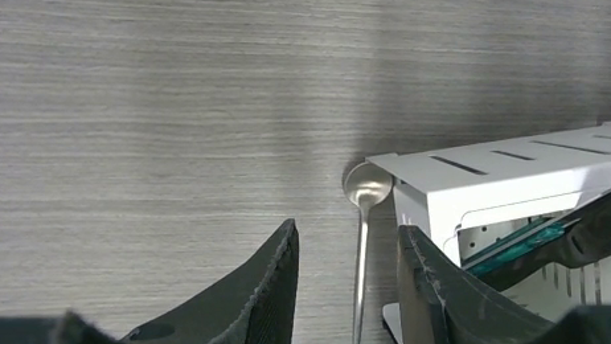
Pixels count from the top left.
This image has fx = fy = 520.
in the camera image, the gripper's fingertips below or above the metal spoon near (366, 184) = below
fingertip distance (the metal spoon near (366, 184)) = 17.9 centimeters
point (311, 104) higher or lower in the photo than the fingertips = higher
